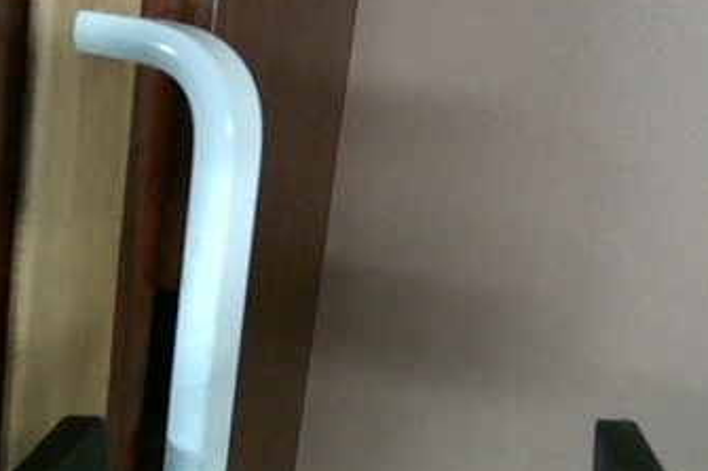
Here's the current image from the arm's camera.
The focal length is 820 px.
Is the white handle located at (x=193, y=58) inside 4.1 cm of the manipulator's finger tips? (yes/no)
No.

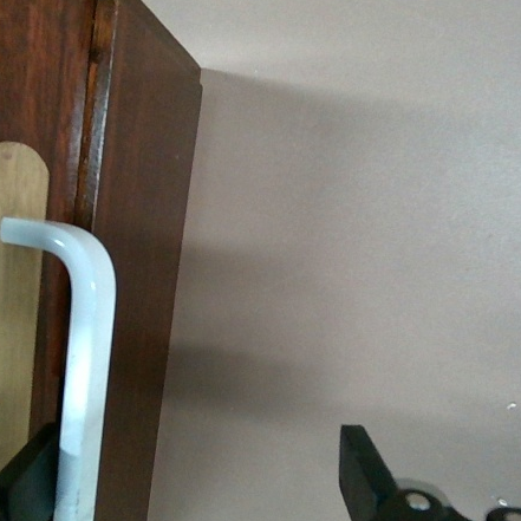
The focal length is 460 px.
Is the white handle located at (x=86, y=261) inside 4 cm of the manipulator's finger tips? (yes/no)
No.

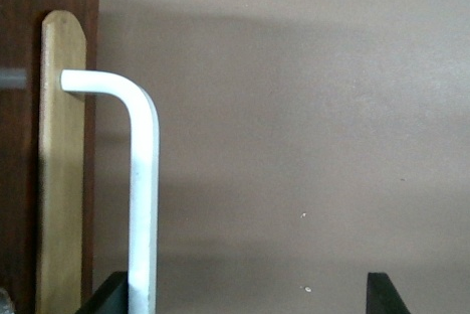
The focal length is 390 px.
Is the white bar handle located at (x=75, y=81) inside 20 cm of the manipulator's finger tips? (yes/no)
Yes.

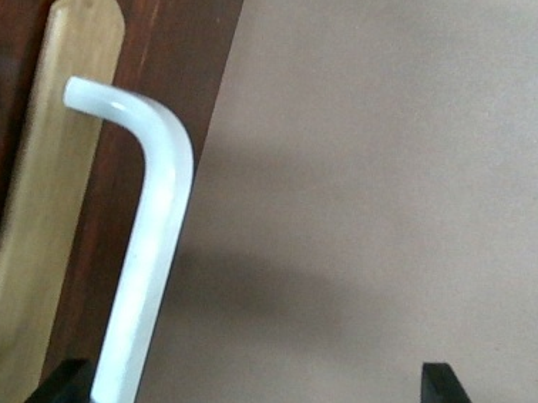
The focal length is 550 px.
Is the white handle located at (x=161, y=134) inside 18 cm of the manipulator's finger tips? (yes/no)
Yes.

